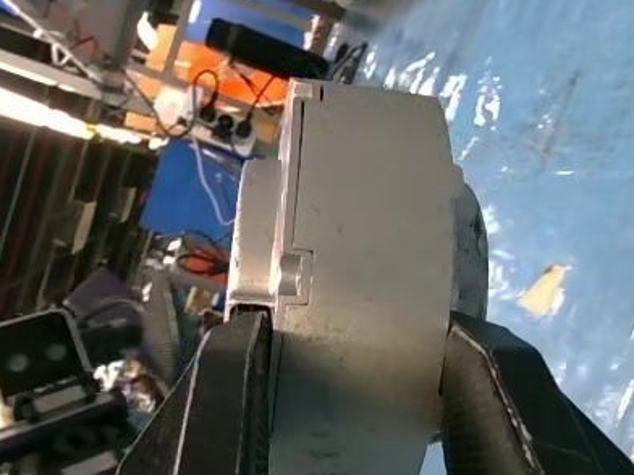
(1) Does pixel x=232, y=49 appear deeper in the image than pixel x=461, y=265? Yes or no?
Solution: Yes.
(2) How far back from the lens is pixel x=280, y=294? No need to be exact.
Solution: Approx. 91 millimetres.
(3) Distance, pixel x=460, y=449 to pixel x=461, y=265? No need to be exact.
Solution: Approx. 34 millimetres.
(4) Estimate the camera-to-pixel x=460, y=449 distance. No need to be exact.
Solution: Approx. 83 millimetres.
